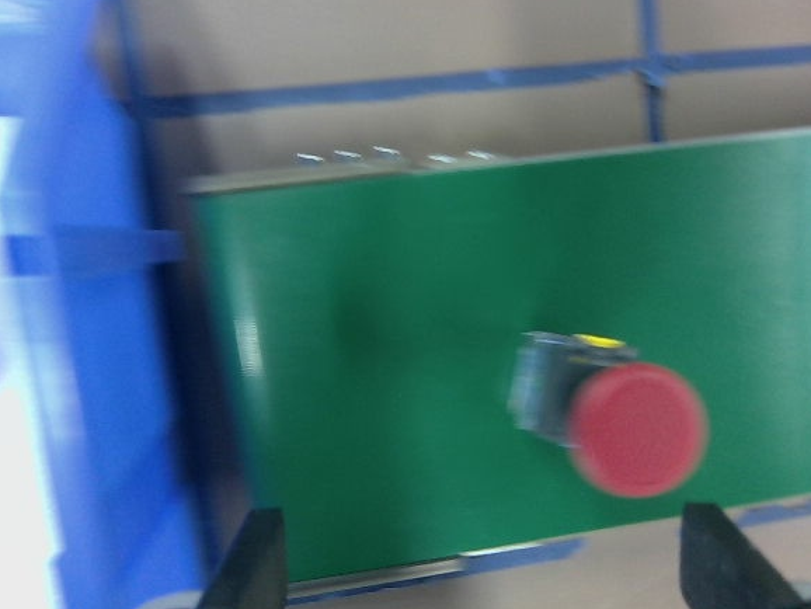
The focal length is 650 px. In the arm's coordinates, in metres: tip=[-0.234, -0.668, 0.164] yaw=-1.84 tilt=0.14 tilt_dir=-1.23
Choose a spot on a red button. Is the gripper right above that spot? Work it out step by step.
Red button: pixel (637, 428)
Spot straight below the gripper: (436, 433)
Gap right in the picture ~ 0.061 m
Gap up in the picture ~ 0.009 m
Picture right, in the arm's axes = (cos(yaw), sin(yaw)) = (cos(-1.84), sin(-1.84)) = (-0.266, -0.964)
Picture up, in the arm's axes = (-sin(yaw), cos(yaw)) = (0.964, -0.266)
Move = gap right * picture right + gap up * picture up = 0.061 * (-0.266, -0.964) + 0.009 * (0.964, -0.266) = (-0.008, -0.061) m
New position = tip + move = (-0.234, -0.668) + (-0.008, -0.061) = (-0.242, -0.729) m
Length of the move = sqrt((-0.008)**2 + (-0.061)**2) = 0.062 m
Lined up (within 0.02 m)? 0.062 >= 0.02, so no
